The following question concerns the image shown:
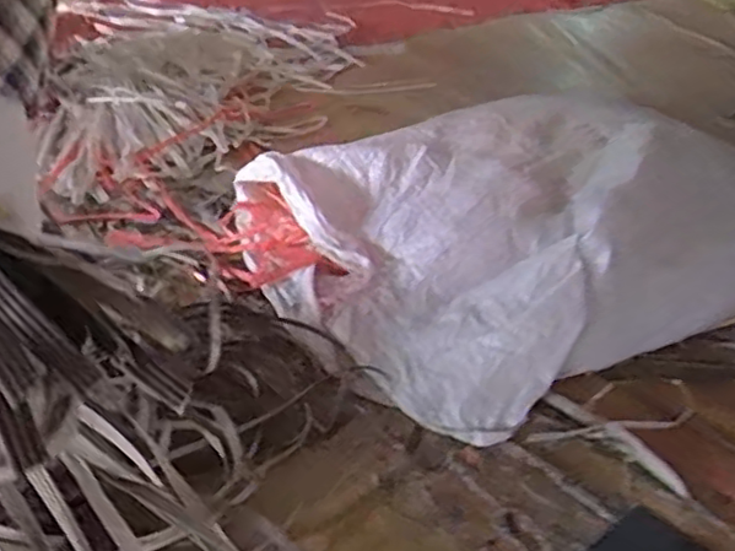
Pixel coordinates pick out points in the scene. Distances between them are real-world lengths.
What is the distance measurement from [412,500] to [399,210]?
1.574ft

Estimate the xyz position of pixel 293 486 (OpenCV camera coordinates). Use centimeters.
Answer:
(-7.9, 22.6, 81.1)

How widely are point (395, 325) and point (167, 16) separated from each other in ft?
4.942

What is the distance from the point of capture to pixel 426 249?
3.472 feet

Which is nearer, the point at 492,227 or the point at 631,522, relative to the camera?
the point at 631,522

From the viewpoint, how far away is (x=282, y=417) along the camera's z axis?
34.48 inches

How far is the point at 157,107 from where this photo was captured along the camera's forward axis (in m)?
1.513

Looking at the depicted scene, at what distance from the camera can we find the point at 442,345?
950mm

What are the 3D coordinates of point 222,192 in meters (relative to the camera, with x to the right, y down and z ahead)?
(-0.248, -0.143, 1.302)

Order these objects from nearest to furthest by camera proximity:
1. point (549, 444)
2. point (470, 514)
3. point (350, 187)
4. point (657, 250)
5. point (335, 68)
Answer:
point (470, 514), point (549, 444), point (657, 250), point (350, 187), point (335, 68)

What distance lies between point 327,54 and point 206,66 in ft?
0.991

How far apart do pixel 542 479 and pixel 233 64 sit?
128.4 centimetres

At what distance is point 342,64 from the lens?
6.177 ft

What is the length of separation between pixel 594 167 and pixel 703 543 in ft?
1.787

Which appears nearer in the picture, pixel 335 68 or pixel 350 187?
pixel 350 187

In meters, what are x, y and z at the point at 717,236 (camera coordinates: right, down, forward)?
(0.475, -0.053, 1.006)

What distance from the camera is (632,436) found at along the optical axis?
895mm

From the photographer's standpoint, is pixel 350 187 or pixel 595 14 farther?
pixel 595 14

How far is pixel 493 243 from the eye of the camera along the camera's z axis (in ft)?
3.534

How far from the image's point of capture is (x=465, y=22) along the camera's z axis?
2.325 m

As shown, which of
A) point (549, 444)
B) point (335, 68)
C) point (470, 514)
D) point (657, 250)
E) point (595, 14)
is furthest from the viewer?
point (595, 14)

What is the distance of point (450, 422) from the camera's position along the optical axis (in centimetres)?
87.4

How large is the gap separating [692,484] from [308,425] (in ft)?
1.462
